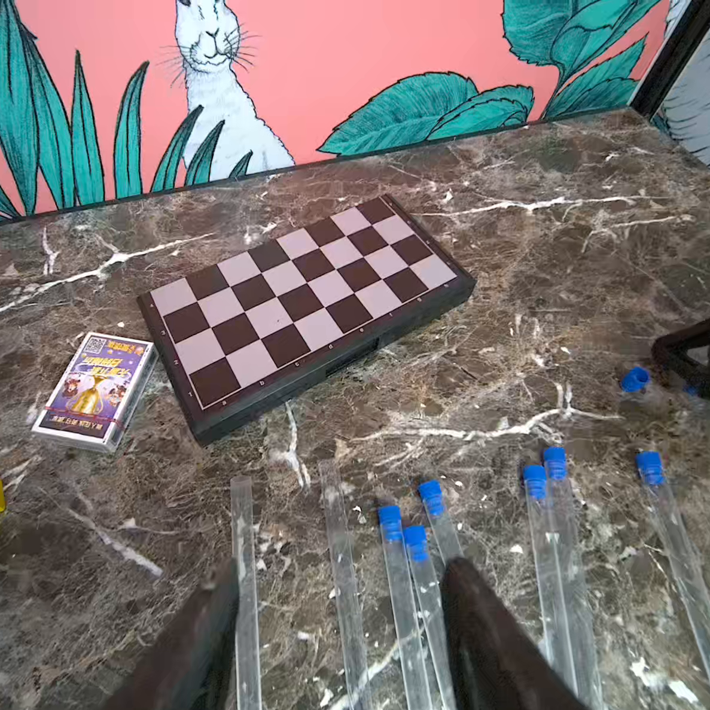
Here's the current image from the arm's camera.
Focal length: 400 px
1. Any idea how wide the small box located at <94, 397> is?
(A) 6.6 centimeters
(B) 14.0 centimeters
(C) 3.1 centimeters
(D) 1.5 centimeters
(A)
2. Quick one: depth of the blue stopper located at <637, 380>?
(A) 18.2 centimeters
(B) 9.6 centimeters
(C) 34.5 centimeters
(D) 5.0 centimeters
(C)
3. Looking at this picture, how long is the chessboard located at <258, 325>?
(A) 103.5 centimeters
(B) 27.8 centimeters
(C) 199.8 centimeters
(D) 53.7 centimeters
(B)
